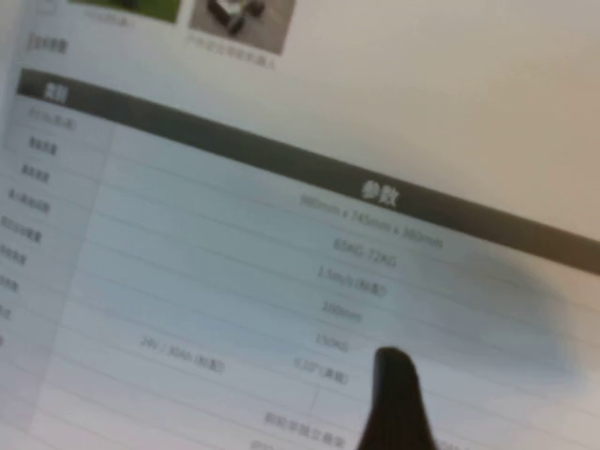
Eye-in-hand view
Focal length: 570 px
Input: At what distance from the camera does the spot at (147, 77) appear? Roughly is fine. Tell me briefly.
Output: In this image, the depth of the spot at (147, 77) is roughly 15 cm.
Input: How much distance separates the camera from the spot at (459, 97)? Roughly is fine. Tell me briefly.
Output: From the lens, the spot at (459, 97) is about 14 cm away.
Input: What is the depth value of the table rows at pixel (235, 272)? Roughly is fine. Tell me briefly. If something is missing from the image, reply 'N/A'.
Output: Measured from the camera, the table rows at pixel (235, 272) is 15 cm away.
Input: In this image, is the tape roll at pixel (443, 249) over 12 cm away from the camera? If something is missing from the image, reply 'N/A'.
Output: N/A
